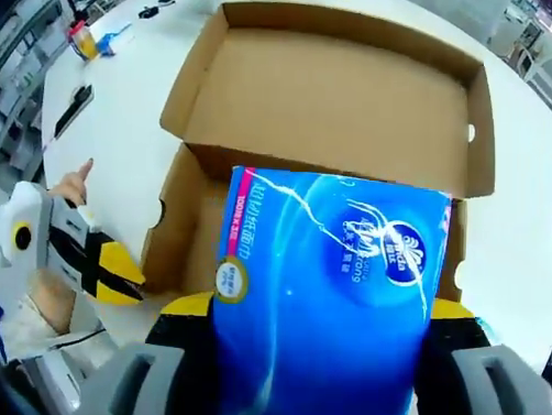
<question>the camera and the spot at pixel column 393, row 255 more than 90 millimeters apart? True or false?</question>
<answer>false</answer>
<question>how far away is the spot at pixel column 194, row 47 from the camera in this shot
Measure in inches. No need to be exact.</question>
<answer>That's 7 inches.</answer>
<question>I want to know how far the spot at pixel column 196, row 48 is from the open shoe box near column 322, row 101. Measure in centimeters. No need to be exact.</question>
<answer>They're about 14 centimeters apart.</answer>
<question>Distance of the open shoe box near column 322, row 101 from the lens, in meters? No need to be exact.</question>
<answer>Around 0.19 meters.</answer>
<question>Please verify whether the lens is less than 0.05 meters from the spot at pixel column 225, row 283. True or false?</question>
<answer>false</answer>
